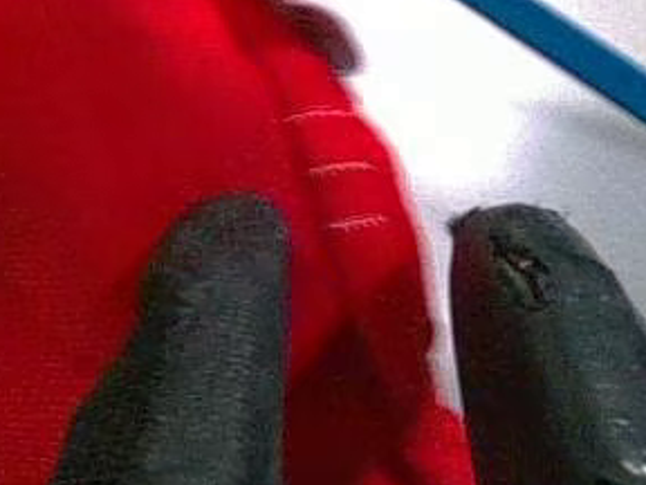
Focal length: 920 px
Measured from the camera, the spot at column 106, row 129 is 0.11 meters away.
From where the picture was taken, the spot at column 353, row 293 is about 0.12 meters away.
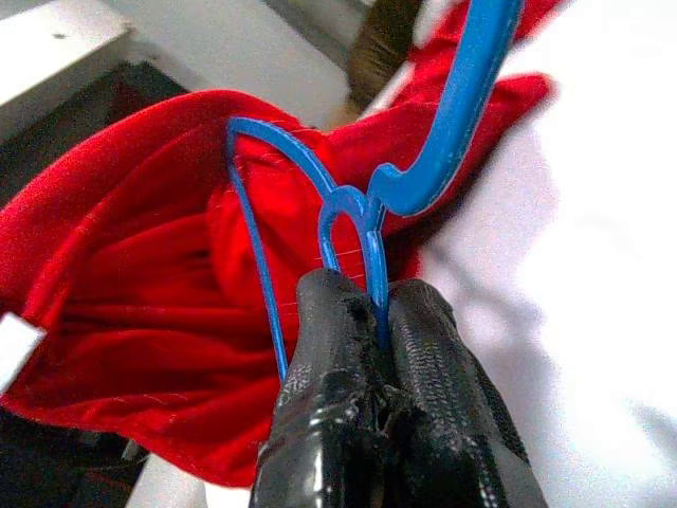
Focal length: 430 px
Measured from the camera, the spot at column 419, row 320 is 0.08 meters away.
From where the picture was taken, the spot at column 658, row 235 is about 0.15 meters away.
